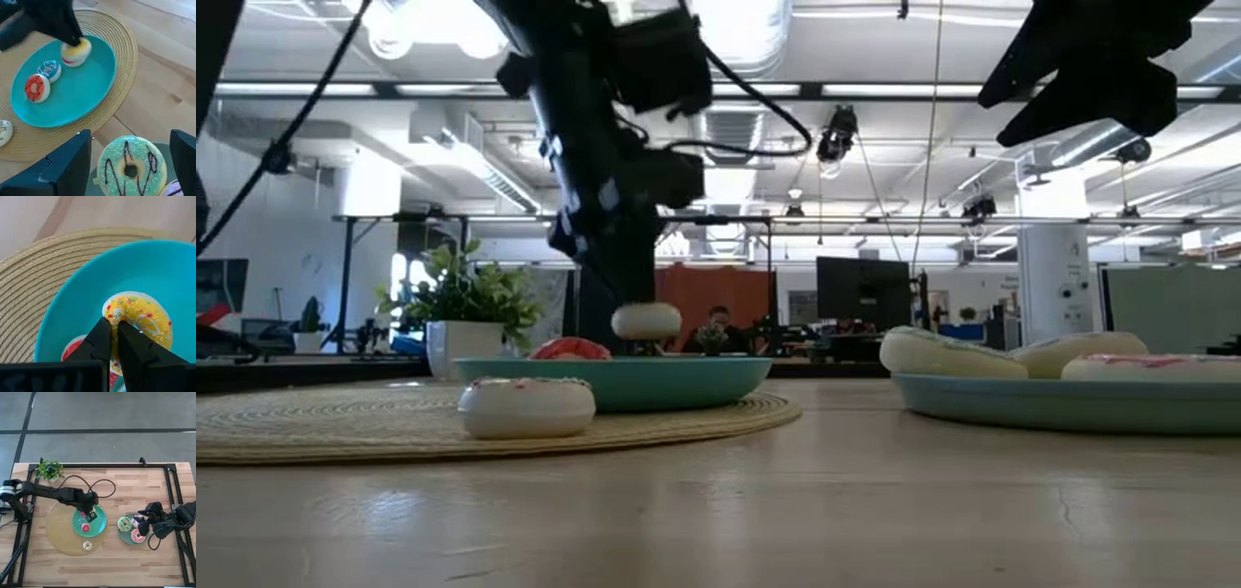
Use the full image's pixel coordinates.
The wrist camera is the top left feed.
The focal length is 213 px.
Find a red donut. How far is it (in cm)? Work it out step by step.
Pixel: (36, 88)
Edge pixels: (37, 73), (37, 102)
Size in pixels = 102 − 73 = 29 px
Real size ≈ 4.9 cm
Depth = focal length × real size ÷ size in pixels = 213 × 4.9 ÷ 29 = 36.0 cm
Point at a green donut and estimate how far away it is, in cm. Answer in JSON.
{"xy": [129, 170], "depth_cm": 25.6}
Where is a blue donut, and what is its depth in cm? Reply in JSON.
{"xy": [49, 70], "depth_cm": 39.1}
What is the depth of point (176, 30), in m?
0.388
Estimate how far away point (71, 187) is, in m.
0.073
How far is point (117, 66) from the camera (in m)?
0.379
